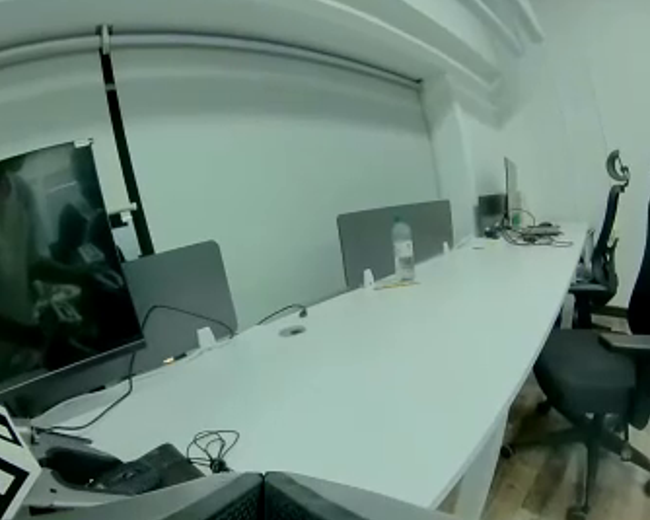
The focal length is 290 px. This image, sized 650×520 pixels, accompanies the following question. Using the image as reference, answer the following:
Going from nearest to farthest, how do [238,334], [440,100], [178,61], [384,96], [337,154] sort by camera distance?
[238,334] < [178,61] < [337,154] < [384,96] < [440,100]

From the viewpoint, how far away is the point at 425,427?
301 millimetres

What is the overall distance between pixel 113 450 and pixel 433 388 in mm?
463

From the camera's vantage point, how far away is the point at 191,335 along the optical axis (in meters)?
0.613

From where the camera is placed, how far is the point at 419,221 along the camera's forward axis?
126.8 centimetres

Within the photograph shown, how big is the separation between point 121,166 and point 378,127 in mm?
1256

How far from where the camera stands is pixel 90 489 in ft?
0.495

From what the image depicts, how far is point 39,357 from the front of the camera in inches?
12.01

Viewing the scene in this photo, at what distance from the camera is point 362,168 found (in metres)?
1.471

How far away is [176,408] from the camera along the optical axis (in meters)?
0.394

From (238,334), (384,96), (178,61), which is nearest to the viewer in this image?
(238,334)

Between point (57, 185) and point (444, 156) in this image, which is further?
point (444, 156)

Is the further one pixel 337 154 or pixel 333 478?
pixel 337 154

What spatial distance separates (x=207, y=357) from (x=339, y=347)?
0.295 meters

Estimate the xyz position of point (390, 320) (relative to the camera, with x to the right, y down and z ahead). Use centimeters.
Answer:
(15.1, 13.3, 67.1)

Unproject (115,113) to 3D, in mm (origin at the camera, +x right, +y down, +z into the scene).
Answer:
(-621, -499, 773)

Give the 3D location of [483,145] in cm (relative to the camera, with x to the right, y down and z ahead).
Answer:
(111.4, -82.7, 203.7)

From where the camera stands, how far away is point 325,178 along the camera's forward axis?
4.287 ft

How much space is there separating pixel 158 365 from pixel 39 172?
1.489ft

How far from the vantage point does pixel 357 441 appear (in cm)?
29.2

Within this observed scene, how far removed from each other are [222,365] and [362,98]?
1.486 metres

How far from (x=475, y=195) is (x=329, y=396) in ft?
6.046
